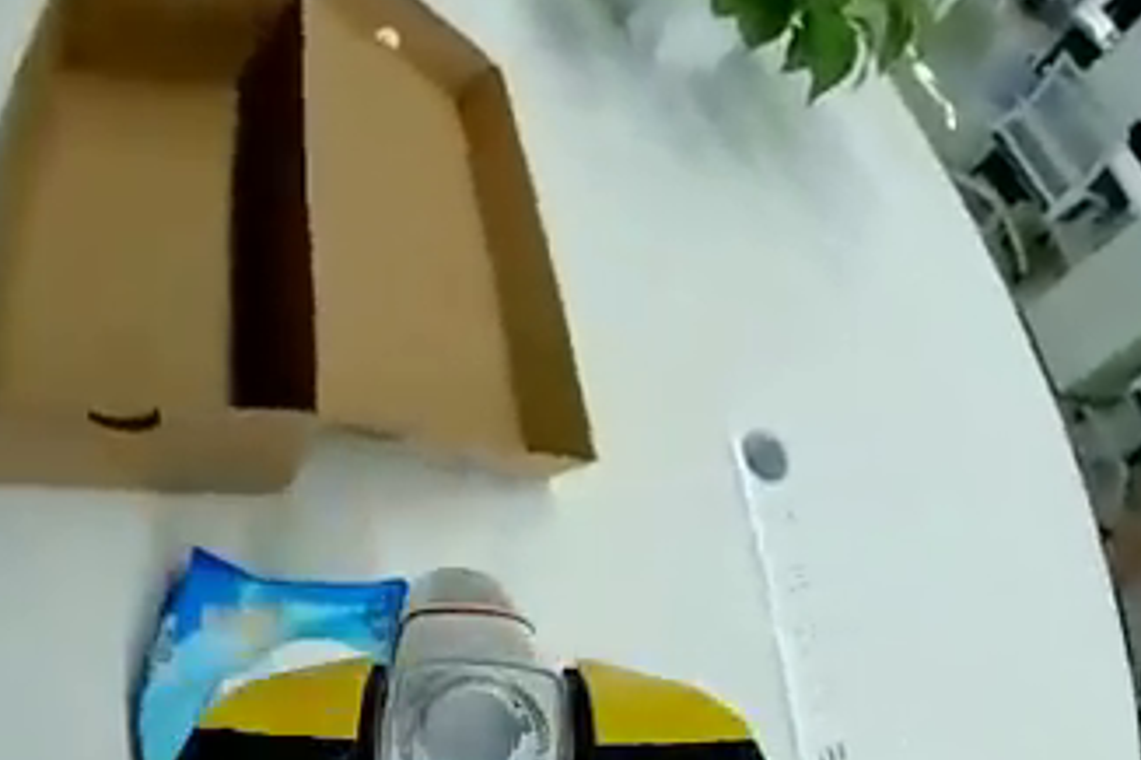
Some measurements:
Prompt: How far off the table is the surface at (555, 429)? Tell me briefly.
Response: It's 0.027 metres up.

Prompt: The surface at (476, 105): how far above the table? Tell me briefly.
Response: Its height is 0.029 metres.

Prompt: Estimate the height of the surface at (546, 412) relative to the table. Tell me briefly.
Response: Its height is 0.024 metres.

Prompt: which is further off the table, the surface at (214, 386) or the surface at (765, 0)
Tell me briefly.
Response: It's the surface at (765, 0).

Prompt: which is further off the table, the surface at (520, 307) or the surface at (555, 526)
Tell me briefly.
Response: It's the surface at (520, 307).

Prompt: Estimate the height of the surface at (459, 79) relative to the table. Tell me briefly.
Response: It's 0.036 metres up.

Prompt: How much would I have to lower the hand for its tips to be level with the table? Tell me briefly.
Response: I'd estimate 0.224 metres.

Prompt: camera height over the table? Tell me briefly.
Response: It's 0.347 metres up.

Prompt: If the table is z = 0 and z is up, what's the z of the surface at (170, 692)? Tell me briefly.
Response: It's 0.024 metres up.

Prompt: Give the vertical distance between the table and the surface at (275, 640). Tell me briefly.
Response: Its height is 0.032 metres.

